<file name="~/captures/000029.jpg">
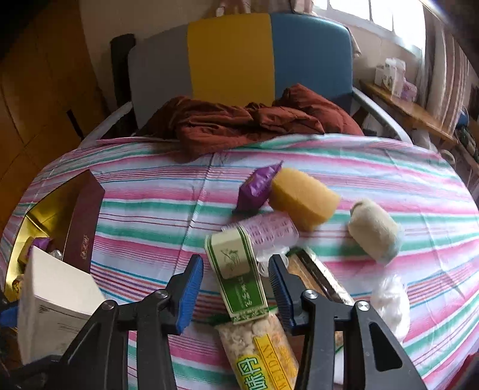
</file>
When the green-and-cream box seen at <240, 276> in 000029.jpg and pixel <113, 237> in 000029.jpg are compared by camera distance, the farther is pixel <113, 237> in 000029.jpg.
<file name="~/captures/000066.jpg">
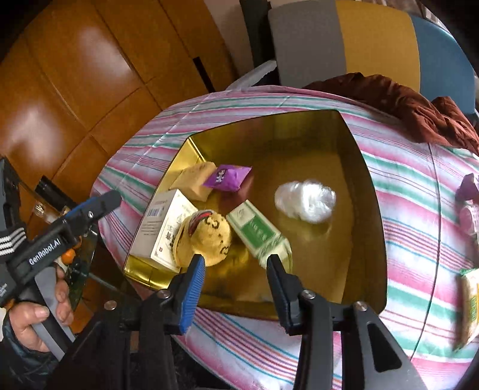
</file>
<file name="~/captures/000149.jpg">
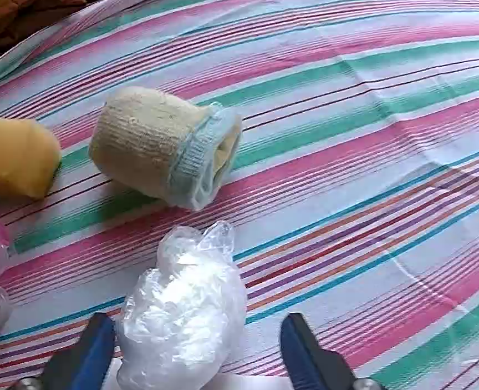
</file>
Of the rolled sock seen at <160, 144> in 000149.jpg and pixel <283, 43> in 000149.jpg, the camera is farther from pixel <283, 43> in 000149.jpg.
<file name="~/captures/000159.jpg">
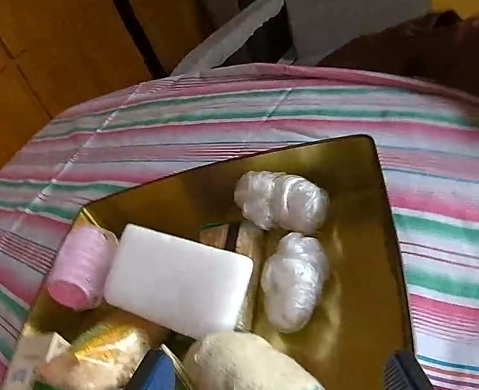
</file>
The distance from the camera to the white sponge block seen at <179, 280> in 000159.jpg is 23.7 cm.
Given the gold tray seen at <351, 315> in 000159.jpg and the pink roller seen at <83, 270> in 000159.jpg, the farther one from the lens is the pink roller.
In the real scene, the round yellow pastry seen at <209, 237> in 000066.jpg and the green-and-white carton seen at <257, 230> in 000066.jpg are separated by 4.7 cm, point to point.
